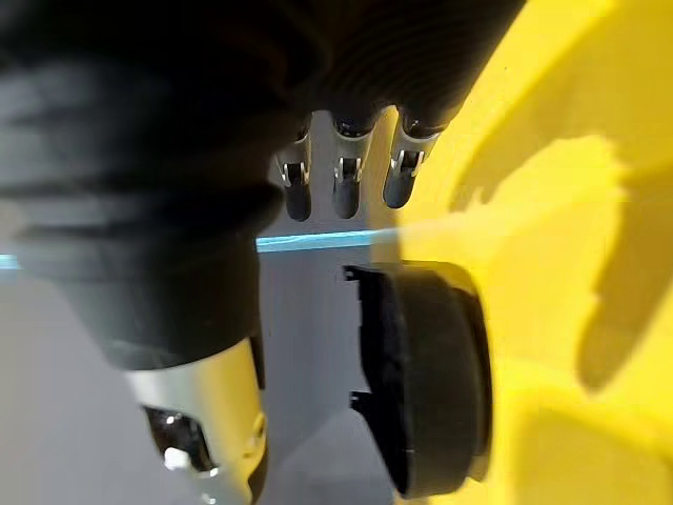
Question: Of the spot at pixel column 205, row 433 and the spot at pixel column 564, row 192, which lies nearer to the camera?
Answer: spot at pixel column 205, row 433

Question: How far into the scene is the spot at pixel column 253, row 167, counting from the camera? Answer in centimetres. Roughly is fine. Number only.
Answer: 6

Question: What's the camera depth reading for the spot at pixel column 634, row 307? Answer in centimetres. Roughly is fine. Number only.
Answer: 14

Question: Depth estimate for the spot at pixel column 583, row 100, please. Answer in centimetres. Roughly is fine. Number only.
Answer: 15

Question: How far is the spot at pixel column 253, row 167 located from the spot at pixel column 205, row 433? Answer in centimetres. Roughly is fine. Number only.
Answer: 8

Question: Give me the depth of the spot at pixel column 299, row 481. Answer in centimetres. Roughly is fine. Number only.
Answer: 74

